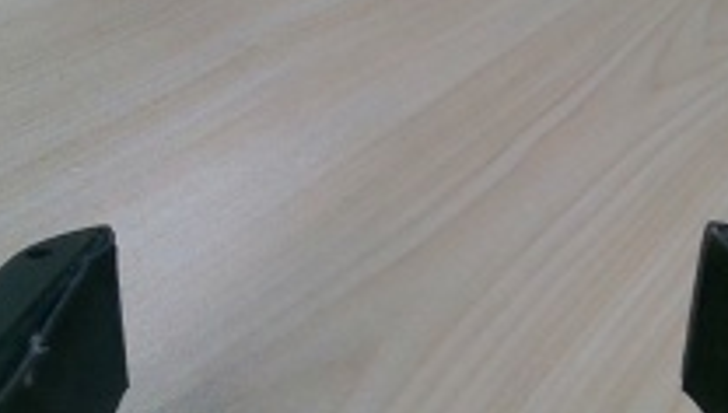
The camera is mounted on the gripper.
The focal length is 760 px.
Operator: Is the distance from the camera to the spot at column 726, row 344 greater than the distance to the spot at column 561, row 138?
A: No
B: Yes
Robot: A: No
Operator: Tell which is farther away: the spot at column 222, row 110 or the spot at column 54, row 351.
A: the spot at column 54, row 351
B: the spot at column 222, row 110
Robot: B: the spot at column 222, row 110
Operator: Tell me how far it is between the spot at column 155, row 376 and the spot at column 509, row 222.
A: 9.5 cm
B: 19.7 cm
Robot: A: 9.5 cm
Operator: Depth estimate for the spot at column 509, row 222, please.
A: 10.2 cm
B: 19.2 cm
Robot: B: 19.2 cm
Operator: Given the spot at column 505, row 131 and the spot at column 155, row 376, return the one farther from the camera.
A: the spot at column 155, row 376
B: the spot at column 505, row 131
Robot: B: the spot at column 505, row 131
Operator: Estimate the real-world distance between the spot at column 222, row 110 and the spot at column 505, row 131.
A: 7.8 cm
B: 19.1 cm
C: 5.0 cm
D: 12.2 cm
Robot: A: 7.8 cm
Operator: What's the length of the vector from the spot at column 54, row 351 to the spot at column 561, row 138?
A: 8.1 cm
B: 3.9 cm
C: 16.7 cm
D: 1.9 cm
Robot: C: 16.7 cm
